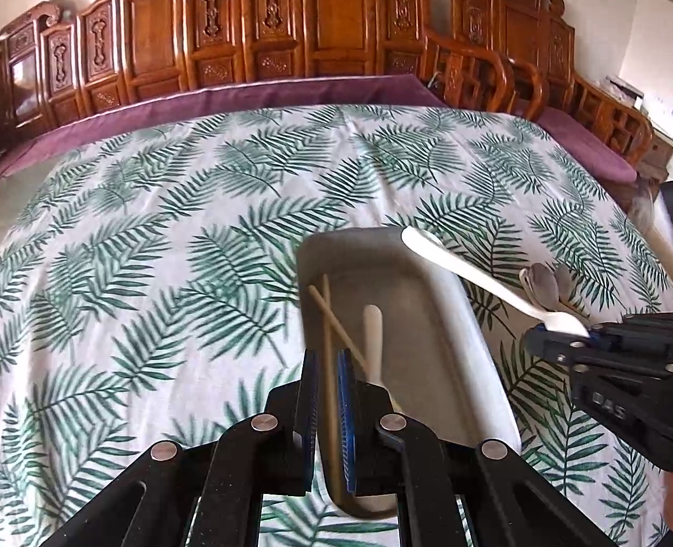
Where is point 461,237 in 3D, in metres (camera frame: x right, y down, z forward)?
(0.141, -0.041, 0.349)

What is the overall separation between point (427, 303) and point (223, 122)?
0.48 metres

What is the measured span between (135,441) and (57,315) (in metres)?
0.18

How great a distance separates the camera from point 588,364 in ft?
0.41

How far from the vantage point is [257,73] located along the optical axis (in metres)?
1.02

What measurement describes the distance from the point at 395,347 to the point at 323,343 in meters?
0.06

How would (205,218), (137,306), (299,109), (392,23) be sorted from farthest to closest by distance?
(392,23) → (299,109) → (205,218) → (137,306)

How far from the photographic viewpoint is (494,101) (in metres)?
0.69

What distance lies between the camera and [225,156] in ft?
1.46

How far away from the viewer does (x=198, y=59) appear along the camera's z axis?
37.03 inches

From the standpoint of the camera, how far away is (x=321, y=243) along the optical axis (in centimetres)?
26.6

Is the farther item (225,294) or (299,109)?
(299,109)

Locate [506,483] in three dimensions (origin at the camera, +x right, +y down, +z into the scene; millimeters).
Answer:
(39, 47, 55)

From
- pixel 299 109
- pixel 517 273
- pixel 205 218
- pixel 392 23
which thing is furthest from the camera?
pixel 392 23

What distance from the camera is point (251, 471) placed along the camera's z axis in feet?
0.20

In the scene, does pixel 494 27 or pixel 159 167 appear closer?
pixel 159 167

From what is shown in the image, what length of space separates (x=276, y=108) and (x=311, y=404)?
59.2cm

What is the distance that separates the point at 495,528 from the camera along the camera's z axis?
0.05 meters

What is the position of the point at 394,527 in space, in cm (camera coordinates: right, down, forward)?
(4.1, 17.0, 16.8)

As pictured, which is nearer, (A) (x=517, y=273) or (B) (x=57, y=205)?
(A) (x=517, y=273)

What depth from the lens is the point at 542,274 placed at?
0.30 metres

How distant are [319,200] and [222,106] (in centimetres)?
71.9

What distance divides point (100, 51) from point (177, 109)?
55.7cm
